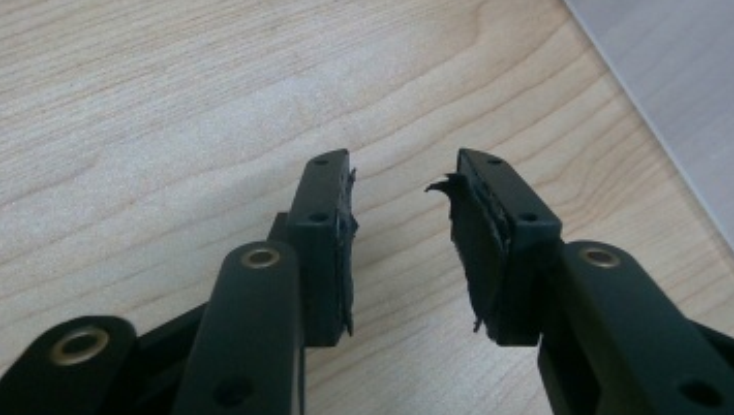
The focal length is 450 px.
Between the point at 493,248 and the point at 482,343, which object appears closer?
the point at 493,248

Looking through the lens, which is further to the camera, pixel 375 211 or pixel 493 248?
pixel 375 211

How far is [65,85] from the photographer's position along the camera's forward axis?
0.424 feet

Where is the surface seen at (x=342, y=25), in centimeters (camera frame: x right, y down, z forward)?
(-0.8, -6.0, 14.6)

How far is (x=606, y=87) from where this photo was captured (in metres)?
0.155

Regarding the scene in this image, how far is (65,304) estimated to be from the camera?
11.7 centimetres

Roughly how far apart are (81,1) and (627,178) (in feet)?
0.601

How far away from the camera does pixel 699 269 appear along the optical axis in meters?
0.145

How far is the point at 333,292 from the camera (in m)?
0.083

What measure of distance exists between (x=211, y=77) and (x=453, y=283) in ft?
0.315

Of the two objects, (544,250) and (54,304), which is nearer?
(544,250)

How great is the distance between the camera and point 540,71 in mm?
153

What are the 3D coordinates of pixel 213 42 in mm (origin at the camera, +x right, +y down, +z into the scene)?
(-48, -52, 139)

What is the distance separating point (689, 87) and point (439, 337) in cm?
12.9

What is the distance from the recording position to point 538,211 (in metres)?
0.080

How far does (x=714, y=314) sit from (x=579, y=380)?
109 millimetres

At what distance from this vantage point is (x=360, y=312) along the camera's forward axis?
0.127 m

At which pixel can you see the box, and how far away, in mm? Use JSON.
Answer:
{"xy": [718, 71], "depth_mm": 162}
